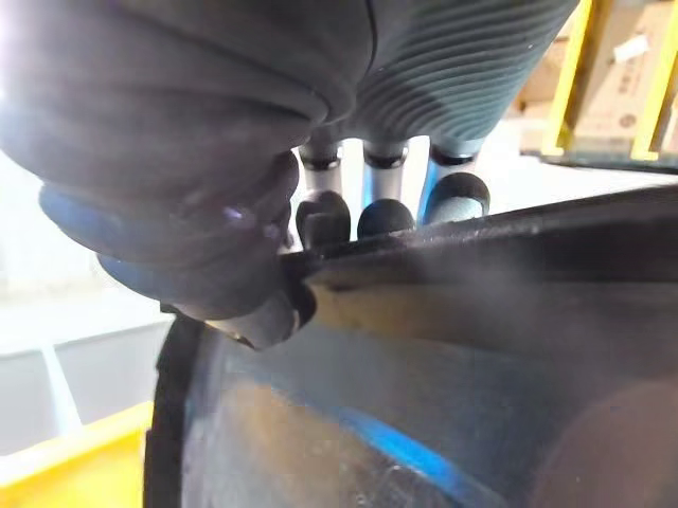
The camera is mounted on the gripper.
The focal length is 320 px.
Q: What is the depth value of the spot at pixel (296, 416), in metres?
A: About 0.113 m
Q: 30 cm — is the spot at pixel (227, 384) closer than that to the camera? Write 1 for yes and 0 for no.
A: 1
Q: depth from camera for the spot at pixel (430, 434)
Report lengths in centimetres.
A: About 7.2 cm
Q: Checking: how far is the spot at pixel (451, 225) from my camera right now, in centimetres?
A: About 6.1 cm
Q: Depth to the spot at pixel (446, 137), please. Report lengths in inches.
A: About 3.7 in
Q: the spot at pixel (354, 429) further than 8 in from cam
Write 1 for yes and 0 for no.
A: 0
